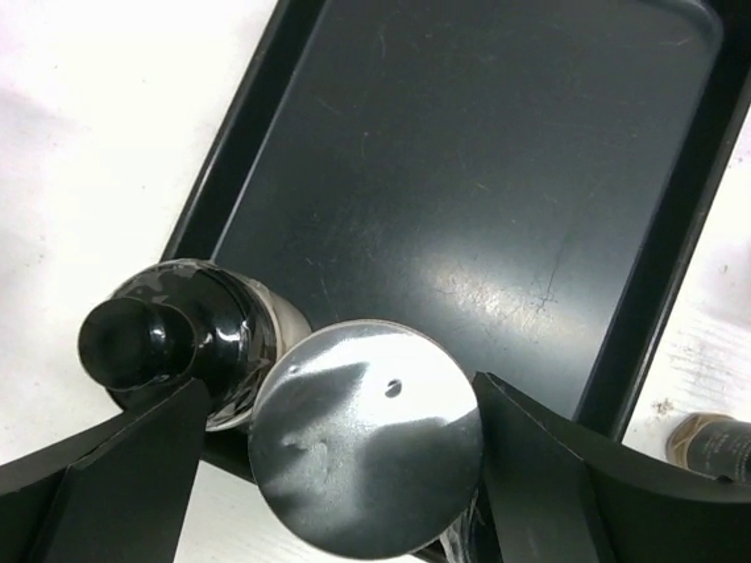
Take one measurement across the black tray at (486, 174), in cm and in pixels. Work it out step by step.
Physical size ≈ 23.8 cm
Edges: (256, 54), (701, 225)
Size in pixels = √((701 - 256)² + (225 - 54)²) = 477 px
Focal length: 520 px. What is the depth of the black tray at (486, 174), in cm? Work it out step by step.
Depth = focal length × physical size / size in pixels = 520 × 23.8 / 477 = 25.9 cm
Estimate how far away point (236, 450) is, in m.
0.261
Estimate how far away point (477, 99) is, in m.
0.283
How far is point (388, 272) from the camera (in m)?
0.278
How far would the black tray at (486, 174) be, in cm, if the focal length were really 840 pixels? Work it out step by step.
Depth = focal length × physical size / size in pixels = 840 × 23.8 / 477 = 41.9 cm
